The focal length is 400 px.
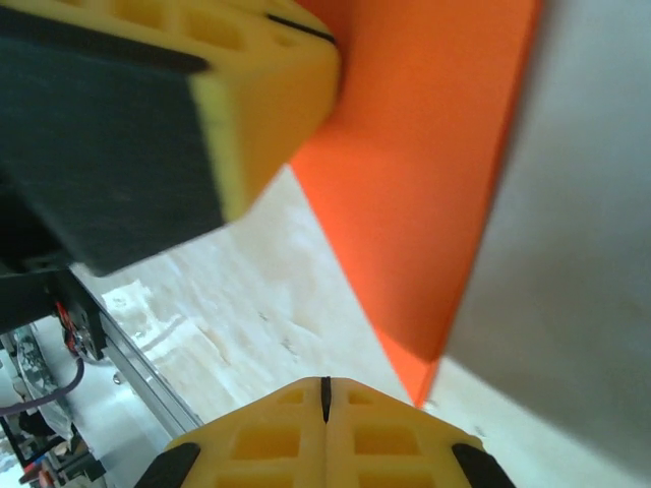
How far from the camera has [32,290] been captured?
1.186ft

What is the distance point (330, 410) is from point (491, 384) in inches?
1.69

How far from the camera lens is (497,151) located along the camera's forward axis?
2.95 inches

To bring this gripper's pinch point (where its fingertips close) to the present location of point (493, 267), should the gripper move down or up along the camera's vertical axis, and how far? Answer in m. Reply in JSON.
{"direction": "up", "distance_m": 0.031}

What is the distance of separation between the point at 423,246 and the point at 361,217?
18 millimetres

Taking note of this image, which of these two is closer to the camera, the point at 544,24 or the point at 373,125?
the point at 544,24

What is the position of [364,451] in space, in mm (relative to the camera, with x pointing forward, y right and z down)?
(72, 7, 37)

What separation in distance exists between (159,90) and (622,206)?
7.4 centimetres

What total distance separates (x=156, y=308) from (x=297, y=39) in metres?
0.197

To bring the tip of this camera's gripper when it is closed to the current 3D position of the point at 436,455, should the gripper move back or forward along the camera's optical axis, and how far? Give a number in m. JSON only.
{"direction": "back", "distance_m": 0.033}

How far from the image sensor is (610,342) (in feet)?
0.239

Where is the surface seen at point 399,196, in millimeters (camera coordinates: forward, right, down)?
(93, 17, -12)

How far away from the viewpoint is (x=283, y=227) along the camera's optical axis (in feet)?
0.415

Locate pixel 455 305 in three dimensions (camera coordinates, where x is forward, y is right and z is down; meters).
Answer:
(0.093, 0.030, 0.013)

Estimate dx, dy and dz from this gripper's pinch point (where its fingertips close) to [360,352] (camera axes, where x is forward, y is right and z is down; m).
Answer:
(0.029, 0.010, -0.004)

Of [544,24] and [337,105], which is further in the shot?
[337,105]

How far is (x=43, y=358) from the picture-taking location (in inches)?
28.45

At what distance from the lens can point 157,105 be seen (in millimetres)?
58

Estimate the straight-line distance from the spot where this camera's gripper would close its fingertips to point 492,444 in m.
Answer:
0.044

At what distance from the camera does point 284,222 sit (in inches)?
4.94

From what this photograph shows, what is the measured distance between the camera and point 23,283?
13.89 inches

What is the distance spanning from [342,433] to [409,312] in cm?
4.3

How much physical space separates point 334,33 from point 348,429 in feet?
0.268

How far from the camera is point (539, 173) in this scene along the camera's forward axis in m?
0.071
